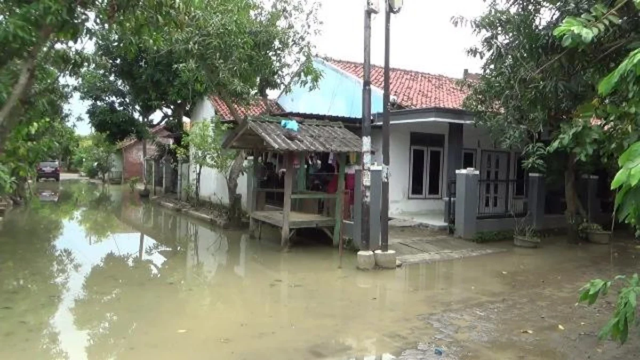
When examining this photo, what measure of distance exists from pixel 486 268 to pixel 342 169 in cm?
337

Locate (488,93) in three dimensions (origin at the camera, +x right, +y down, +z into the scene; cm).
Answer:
(319, -164, 995)

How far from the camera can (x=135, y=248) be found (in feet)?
36.6

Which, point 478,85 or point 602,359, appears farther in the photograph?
point 478,85

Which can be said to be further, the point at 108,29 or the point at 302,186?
the point at 302,186

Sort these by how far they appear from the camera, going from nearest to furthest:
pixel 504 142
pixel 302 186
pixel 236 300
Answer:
1. pixel 236 300
2. pixel 504 142
3. pixel 302 186

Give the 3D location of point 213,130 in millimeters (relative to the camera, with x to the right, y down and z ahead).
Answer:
(-2926, -1349, 14414)

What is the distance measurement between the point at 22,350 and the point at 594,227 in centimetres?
1188

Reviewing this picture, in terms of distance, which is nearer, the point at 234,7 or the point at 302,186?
the point at 234,7

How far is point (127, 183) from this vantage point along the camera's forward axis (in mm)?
36312

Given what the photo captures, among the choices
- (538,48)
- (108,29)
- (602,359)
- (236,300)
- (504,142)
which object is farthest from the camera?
(504,142)

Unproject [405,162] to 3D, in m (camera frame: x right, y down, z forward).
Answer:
(2.38, -0.49, 14.58)

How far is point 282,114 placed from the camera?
14.5 m

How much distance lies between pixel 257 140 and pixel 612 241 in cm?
872

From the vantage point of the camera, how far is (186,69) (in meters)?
10.9

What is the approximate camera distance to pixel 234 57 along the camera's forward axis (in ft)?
34.9

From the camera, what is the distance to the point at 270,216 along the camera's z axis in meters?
11.8

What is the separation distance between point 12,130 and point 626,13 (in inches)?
191

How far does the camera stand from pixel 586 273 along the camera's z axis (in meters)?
9.08

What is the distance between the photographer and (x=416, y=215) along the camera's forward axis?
1457 cm

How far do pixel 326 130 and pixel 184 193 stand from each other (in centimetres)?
1076

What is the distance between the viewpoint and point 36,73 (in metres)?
2.95

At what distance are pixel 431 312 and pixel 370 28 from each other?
15.9 feet
